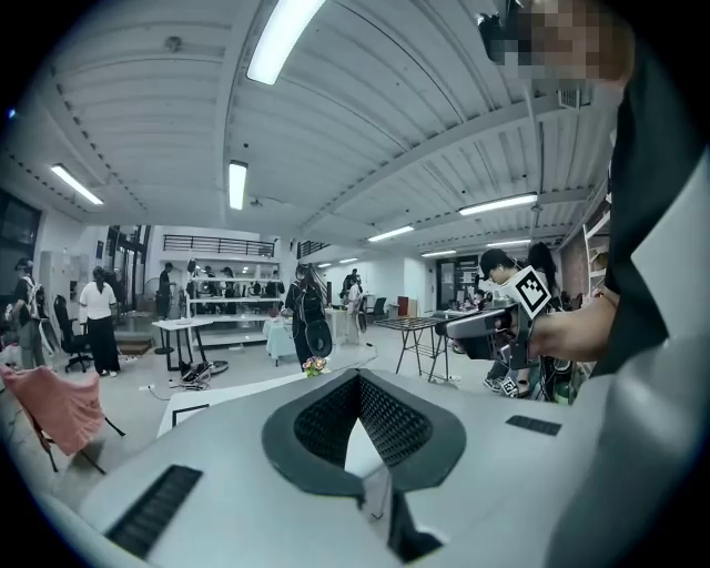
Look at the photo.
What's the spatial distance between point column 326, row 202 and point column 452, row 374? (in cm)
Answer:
368.6 centimetres
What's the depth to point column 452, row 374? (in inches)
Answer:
84.2 inches
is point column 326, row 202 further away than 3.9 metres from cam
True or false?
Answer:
False
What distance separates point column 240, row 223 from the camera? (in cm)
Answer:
352.5 centimetres
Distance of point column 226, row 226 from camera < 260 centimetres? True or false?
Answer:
False
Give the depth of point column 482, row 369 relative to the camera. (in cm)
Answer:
212.6 centimetres
